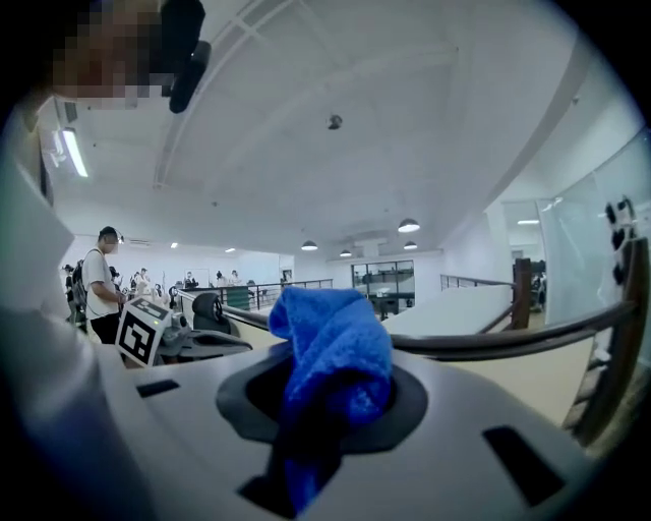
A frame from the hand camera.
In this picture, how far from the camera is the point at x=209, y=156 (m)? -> 2.177 m
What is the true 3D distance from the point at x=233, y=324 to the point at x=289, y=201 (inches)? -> 143.7 in
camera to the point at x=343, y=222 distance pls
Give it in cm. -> 505.3 cm
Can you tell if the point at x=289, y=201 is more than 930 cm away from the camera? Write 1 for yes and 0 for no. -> 0
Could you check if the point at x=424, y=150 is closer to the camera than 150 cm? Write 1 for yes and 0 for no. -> 0
